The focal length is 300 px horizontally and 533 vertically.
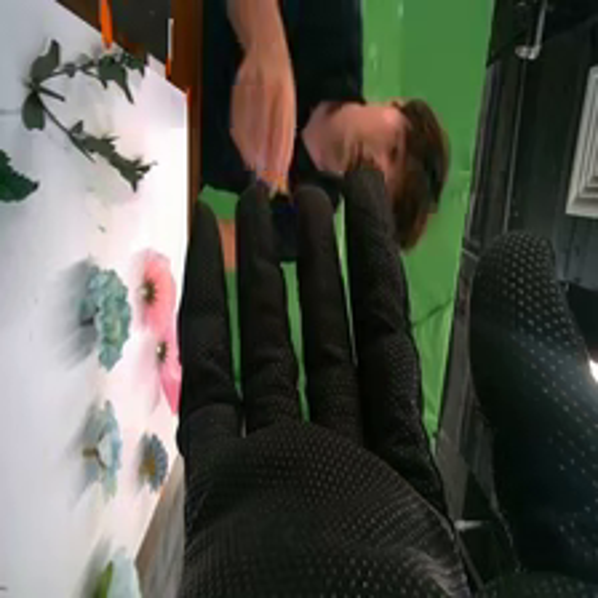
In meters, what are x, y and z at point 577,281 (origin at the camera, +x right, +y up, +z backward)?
(1.679, 0.053, -1.818)

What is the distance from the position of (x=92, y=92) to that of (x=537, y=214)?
2681 millimetres

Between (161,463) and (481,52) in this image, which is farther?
(481,52)

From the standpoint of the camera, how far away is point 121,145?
0.26 m

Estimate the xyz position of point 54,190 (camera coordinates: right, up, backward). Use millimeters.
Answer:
(-157, 38, -190)

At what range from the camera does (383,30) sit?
4.484ft

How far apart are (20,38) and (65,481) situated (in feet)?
0.53

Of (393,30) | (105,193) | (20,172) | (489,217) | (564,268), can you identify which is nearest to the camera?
(20,172)

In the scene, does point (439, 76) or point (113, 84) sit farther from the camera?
point (439, 76)

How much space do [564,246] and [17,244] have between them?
255.4 cm

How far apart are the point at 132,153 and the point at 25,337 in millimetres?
139

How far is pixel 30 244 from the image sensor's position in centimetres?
17.3

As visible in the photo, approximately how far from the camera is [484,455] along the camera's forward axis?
2.57 meters

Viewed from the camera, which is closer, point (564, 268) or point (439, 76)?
point (439, 76)

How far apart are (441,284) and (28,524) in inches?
62.98

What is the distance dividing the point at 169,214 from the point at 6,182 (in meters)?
0.23

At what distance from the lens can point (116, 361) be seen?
224 millimetres

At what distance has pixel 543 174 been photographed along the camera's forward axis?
2.14 metres

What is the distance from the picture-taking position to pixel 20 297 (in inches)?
6.61

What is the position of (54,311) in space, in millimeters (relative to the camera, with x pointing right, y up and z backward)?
(-161, -5, -195)

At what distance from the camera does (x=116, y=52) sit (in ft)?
0.81

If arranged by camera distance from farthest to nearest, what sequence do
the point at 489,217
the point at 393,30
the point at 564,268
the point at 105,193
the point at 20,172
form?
the point at 489,217 > the point at 564,268 > the point at 393,30 > the point at 105,193 > the point at 20,172

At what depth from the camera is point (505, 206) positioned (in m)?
2.43
